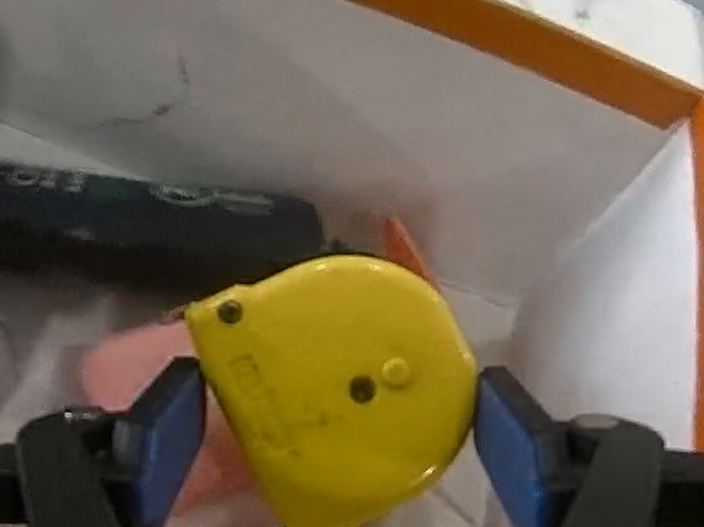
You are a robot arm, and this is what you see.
How wide do my fingers need to spread to hold the yellow plastic tape measure? [cm]
Just about 4.5 cm.
